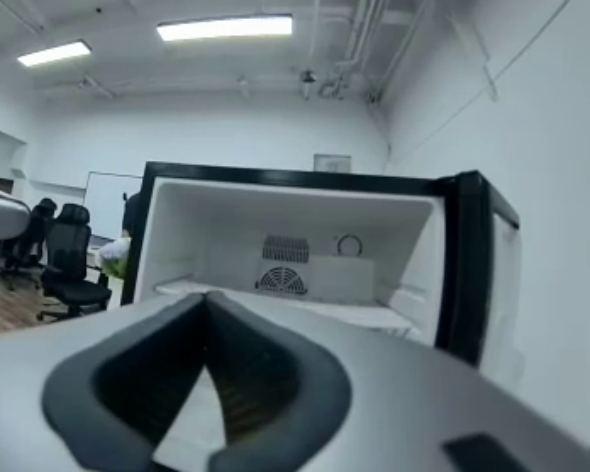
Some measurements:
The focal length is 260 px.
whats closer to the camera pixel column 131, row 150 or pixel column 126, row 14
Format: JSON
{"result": "pixel column 126, row 14"}

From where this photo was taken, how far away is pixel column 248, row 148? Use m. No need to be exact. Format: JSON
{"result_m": 3.1}

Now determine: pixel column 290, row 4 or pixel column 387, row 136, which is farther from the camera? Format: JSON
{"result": "pixel column 387, row 136"}

